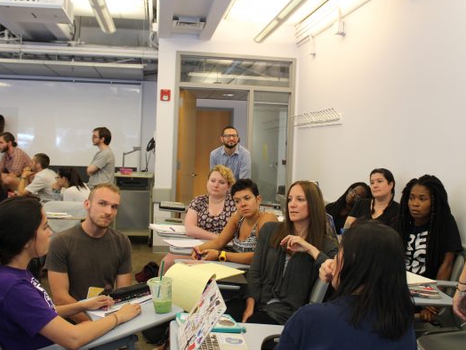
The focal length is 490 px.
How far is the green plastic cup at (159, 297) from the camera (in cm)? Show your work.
Opposite edges: (159, 276), (159, 314)
Real size ~ 15.4 cm
Size in the image = 314 - 276 = 38 px
Depth = focal length * real size / size in the image = 490 * 15.4 / 38 = 198.6 cm
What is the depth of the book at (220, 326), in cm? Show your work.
Opposite edges: (176, 321), (242, 325)
Real size ~ 25.7 cm
Size in the image = sqrt((242 - 176)**2 + (325 - 321)**2) = 66 px
Depth = focal length * real size / size in the image = 490 * 25.7 / 66 = 190.8 cm
